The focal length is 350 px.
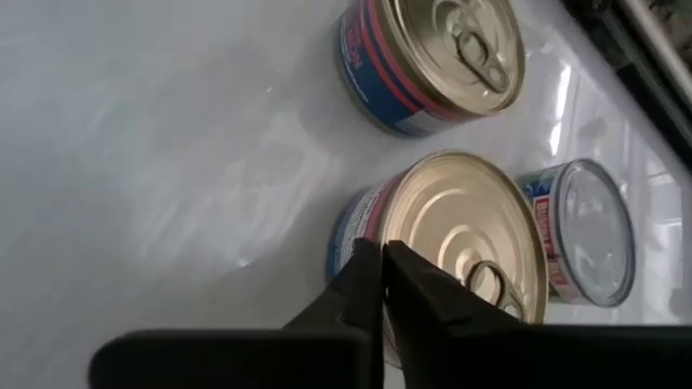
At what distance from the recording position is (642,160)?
30.2 cm

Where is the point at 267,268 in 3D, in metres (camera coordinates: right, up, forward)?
(-0.029, -0.026, 0.124)

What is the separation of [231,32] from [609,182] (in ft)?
0.681

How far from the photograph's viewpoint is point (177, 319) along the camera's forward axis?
108 mm

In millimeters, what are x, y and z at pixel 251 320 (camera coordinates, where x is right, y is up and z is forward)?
(-34, -42, 118)

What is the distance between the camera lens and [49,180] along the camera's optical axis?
98 millimetres

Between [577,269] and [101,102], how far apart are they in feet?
0.698

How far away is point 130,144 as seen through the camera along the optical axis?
0.109 metres

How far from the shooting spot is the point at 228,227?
0.120 metres

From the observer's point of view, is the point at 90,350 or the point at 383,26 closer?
the point at 90,350

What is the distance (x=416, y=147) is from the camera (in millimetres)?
171

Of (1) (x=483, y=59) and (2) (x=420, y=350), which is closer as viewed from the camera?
(2) (x=420, y=350)

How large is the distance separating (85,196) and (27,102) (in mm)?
31

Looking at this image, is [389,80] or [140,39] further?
[389,80]

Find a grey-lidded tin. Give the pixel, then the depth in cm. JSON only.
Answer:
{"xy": [583, 233], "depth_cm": 17.3}

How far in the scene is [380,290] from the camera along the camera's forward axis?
7.4cm

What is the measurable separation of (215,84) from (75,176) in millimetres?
54

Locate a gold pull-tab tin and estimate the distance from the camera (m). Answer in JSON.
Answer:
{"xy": [460, 251], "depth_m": 0.126}

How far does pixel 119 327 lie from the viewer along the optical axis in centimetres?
10.0
